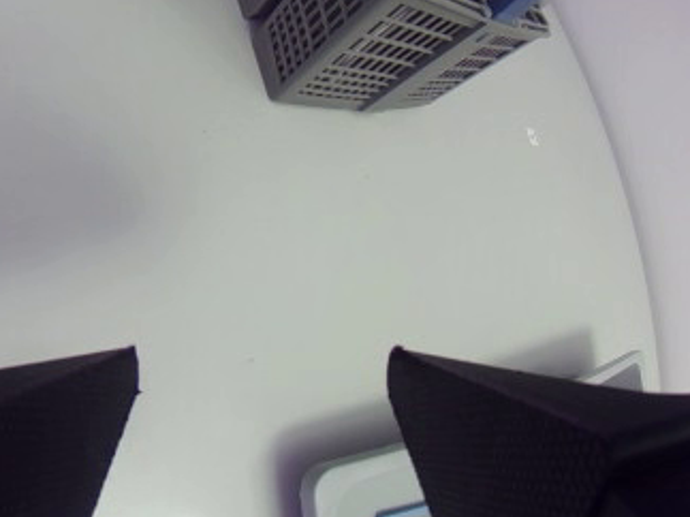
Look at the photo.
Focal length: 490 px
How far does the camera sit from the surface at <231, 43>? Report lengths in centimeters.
Somewhere near 26.7 centimeters.
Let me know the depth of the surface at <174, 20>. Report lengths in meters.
Approximately 0.246 meters.
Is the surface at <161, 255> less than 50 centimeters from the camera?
yes
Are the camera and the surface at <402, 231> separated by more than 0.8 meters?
no
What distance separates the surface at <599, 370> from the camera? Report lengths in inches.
About 13.4 inches from the camera.
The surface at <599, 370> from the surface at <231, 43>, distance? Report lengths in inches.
I get 13.9 inches.
